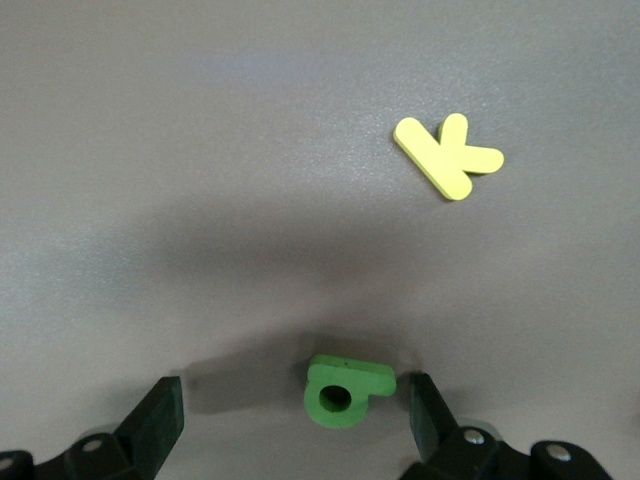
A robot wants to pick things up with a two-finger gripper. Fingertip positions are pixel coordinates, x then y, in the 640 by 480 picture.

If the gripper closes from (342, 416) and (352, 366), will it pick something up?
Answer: No

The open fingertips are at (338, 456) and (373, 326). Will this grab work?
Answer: Yes

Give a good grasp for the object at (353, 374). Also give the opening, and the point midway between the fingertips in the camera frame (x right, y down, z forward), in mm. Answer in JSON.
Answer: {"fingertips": [[336, 448], [359, 332]], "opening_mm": 47, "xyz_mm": [10, 56, 144]}

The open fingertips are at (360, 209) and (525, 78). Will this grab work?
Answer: Yes

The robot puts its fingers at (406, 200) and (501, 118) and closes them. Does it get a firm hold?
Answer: Yes

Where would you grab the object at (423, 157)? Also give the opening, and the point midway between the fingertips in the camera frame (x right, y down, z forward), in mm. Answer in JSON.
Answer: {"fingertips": [[394, 193], [492, 103]], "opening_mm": 44, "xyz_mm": [41, -32, 132]}

